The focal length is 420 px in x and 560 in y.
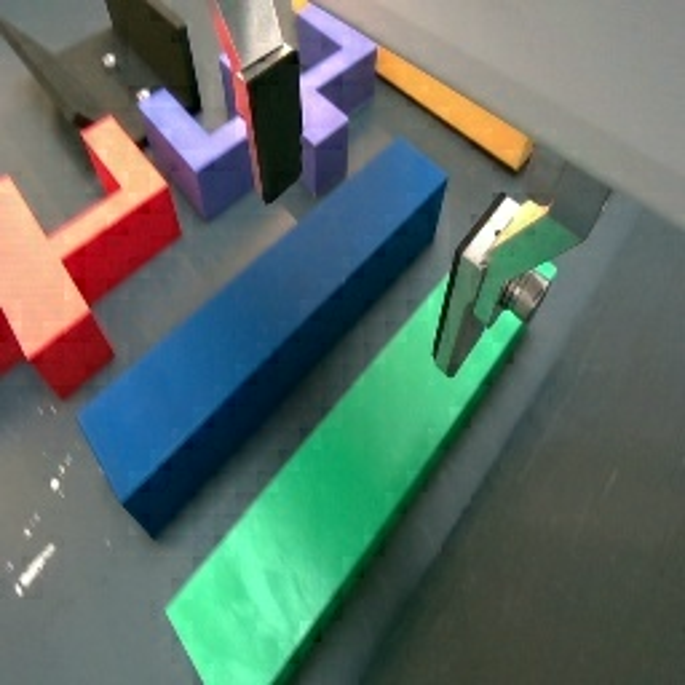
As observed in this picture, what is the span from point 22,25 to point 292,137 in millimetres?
352

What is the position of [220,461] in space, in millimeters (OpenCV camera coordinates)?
(-53, 41, 192)

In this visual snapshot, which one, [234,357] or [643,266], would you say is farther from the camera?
[643,266]

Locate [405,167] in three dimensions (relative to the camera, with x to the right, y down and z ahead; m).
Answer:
(0.039, -0.073, 0.232)

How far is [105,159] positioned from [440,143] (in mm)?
220

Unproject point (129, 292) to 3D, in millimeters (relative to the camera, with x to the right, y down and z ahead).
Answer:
(-117, -21, 238)

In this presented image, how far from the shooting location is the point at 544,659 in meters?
0.12

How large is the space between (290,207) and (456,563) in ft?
0.61

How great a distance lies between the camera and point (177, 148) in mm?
246

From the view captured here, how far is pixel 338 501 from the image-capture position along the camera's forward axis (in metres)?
0.15

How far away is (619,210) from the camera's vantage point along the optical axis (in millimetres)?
275

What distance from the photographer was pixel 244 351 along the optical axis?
0.18 m

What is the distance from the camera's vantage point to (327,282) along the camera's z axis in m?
0.20

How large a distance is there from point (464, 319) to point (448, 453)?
91 mm

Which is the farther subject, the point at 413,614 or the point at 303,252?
the point at 303,252

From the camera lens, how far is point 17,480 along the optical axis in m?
0.19

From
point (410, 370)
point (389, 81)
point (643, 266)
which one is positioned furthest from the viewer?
point (389, 81)

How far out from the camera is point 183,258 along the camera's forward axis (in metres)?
0.25

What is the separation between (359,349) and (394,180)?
7.2 cm

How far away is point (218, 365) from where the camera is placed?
6.92 inches

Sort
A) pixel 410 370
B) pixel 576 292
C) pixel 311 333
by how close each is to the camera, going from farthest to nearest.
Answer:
pixel 576 292, pixel 311 333, pixel 410 370

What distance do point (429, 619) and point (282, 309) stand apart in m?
0.11

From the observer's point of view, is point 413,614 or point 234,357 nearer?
point 413,614
